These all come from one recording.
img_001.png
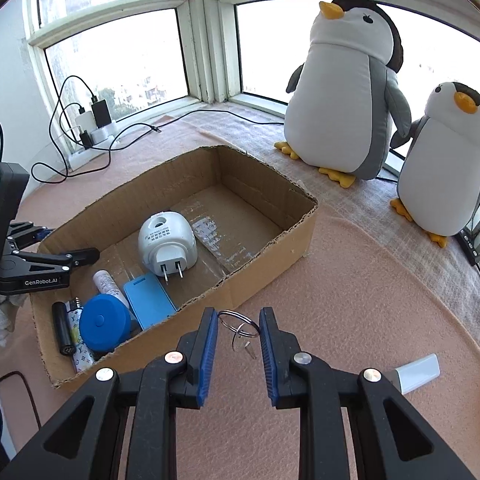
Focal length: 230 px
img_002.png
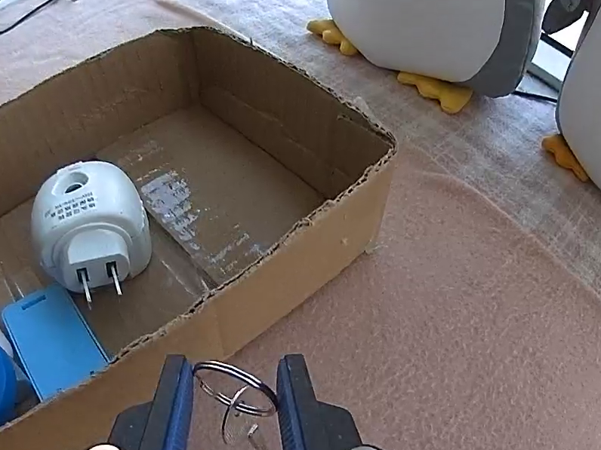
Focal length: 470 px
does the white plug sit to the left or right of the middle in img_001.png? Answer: left
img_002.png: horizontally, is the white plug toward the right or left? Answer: left
